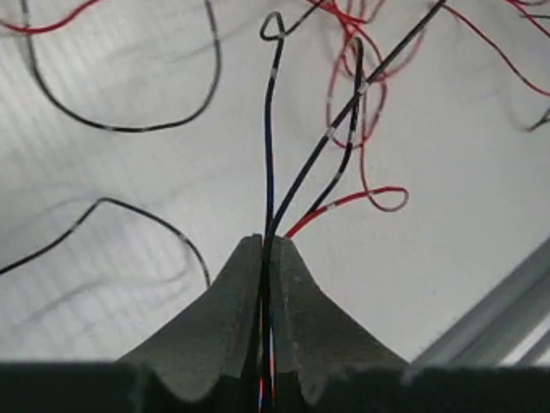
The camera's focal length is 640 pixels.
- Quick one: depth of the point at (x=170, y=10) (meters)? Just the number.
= 0.209
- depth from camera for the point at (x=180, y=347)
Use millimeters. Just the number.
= 84
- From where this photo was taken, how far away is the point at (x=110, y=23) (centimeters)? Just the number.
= 19.9
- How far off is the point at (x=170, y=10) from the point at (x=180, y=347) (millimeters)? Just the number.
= 152
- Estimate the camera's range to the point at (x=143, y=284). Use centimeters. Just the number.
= 21.6
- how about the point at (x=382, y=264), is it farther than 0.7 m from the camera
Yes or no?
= No.
